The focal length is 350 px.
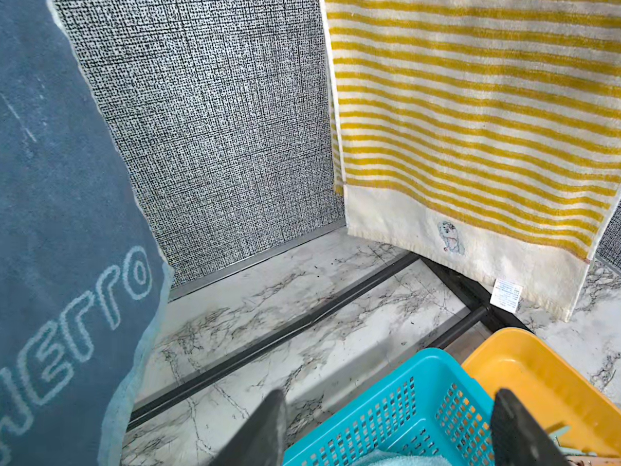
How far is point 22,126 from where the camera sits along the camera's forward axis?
0.811 feet

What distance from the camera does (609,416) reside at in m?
0.389

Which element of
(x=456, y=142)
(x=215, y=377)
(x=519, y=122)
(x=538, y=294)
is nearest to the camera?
(x=519, y=122)

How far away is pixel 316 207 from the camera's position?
0.727 meters

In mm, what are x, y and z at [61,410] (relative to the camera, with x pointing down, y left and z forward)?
(109, 160, 280)

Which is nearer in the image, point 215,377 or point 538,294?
point 538,294

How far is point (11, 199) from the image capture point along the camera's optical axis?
0.807ft

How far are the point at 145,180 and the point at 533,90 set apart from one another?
0.537 m

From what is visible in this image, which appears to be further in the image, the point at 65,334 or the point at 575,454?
the point at 575,454

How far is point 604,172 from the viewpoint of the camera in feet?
0.859

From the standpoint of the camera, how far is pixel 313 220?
733 millimetres

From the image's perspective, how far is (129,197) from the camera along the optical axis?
0.329 meters

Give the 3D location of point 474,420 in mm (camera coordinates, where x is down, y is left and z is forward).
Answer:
(44, -41, 82)

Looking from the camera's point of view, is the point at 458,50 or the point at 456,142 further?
the point at 456,142

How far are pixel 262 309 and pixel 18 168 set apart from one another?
41.2cm

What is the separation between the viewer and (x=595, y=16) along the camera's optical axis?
0.213 m

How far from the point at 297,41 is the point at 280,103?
0.310 ft

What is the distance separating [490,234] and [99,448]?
0.413 m

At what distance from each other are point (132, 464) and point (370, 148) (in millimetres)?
465

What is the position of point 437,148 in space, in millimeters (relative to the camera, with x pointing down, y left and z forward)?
(-91, -148, 376)

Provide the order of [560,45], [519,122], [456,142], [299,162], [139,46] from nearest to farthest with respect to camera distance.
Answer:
[560,45] < [519,122] < [456,142] < [139,46] < [299,162]

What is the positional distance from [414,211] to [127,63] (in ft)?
1.343

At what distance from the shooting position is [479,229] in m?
0.404
